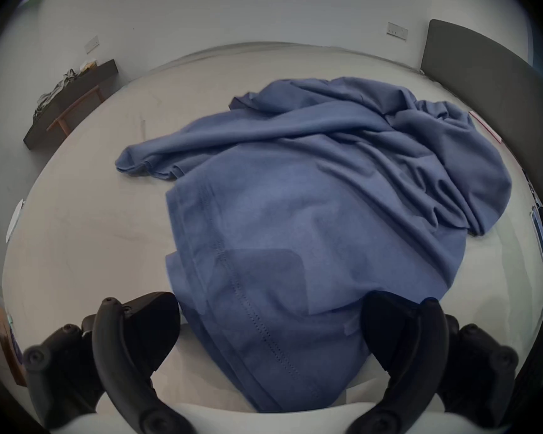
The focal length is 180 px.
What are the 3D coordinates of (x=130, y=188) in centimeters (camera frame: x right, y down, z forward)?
(-14.8, -2.8, 14.8)

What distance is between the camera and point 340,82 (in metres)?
0.208

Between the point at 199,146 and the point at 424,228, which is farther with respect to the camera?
the point at 199,146

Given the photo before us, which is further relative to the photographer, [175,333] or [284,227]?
[284,227]

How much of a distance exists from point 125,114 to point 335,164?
46.8 cm

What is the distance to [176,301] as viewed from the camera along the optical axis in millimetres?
87

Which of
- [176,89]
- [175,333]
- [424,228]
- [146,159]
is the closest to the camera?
[175,333]

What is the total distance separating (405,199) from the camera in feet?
0.404

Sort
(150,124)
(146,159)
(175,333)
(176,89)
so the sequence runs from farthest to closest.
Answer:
1. (176,89)
2. (150,124)
3. (146,159)
4. (175,333)

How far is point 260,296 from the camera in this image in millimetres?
91

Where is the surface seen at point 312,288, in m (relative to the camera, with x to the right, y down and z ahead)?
(0.023, 0.039, 0.092)

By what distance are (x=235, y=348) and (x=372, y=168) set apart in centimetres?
16.6

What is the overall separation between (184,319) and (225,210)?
3.03 inches

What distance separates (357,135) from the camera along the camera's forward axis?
16.1 cm

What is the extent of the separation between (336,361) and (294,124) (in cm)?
18.7

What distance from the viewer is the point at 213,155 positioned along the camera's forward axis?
153 millimetres

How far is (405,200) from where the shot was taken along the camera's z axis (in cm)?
12.2

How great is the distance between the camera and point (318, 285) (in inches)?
3.65

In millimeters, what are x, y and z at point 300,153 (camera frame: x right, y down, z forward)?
(26, -57, 150)

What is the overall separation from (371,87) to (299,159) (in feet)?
0.569

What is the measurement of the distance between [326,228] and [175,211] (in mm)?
103

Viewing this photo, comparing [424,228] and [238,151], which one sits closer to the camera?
[424,228]

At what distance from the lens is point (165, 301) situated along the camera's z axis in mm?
75
